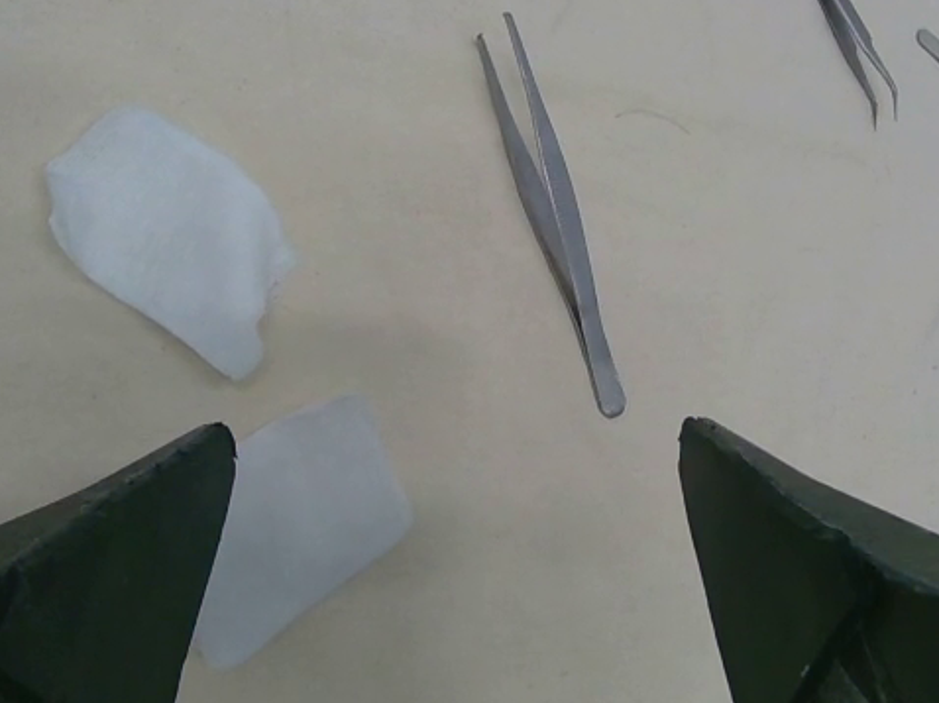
left or right from the gripper to the tweezers at column 547, row 189:
Right.
the tweezers at column 547, row 189 ahead of fingertips along the gripper's axis:
4.8 inches.
